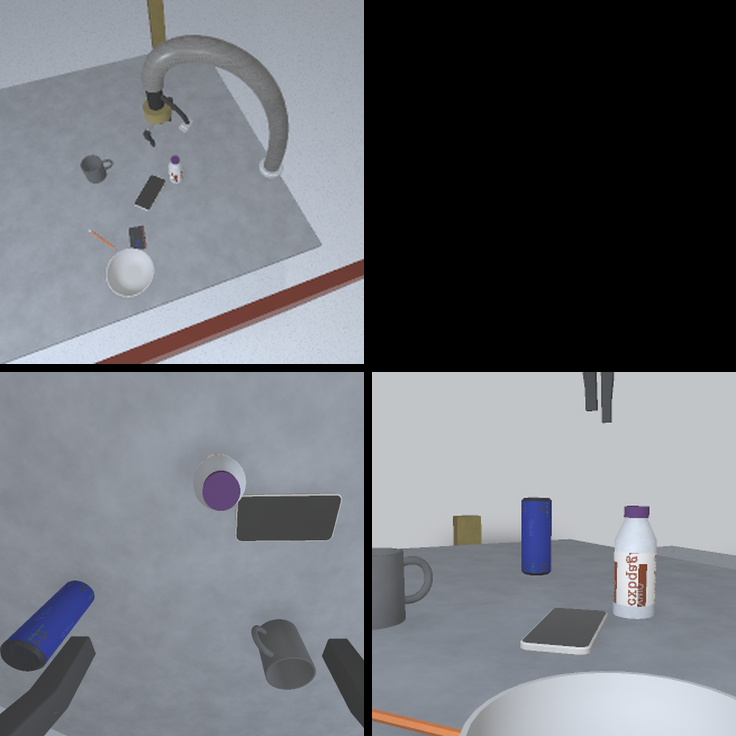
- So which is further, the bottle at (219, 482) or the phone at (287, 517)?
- The phone
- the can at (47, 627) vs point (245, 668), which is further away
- Point (245, 668)
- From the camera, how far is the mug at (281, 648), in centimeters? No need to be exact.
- Approx. 33 cm
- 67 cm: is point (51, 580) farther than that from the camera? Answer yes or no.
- No
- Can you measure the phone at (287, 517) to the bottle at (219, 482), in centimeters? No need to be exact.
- Approx. 17 cm
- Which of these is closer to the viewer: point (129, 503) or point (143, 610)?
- Point (129, 503)
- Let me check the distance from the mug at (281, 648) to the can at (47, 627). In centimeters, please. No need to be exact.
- Approx. 33 cm
